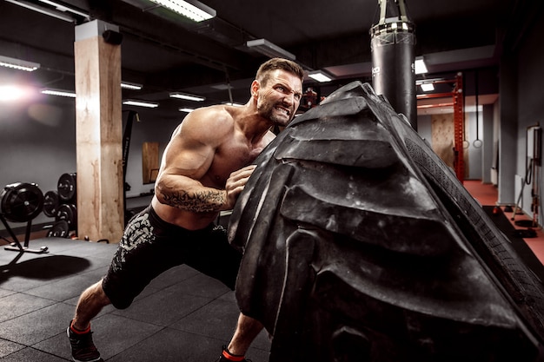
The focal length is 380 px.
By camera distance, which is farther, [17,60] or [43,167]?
[43,167]

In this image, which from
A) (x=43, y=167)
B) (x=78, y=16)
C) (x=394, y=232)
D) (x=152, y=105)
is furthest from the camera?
(x=152, y=105)

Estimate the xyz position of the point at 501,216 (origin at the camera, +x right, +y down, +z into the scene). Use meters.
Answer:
(3.76, 0.58, 6.16)

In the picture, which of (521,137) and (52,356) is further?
(521,137)

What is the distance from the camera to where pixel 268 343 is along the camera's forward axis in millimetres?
2020

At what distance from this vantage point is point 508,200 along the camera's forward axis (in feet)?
23.4

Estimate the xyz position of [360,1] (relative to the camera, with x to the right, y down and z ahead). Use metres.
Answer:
(1.19, -2.43, 5.09)

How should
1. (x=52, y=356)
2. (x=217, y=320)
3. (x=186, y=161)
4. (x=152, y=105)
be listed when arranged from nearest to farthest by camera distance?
1. (x=186, y=161)
2. (x=52, y=356)
3. (x=217, y=320)
4. (x=152, y=105)

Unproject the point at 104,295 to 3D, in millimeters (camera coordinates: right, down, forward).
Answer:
(-706, 484, 1588)

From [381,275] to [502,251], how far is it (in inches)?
11.2

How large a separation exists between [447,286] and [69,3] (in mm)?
5055

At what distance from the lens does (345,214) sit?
1.45ft

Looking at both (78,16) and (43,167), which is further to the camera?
(43,167)

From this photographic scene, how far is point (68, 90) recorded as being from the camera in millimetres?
8188

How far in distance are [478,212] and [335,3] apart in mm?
5262

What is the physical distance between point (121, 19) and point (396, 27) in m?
4.23

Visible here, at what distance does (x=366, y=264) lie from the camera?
0.43 metres

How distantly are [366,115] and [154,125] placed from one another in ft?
42.9

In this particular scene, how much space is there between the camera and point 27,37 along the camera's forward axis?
20.5ft

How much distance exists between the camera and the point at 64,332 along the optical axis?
7.07 ft

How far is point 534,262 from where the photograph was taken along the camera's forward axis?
3543 millimetres

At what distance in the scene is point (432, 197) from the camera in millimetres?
434

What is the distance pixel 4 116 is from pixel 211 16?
20.9 ft
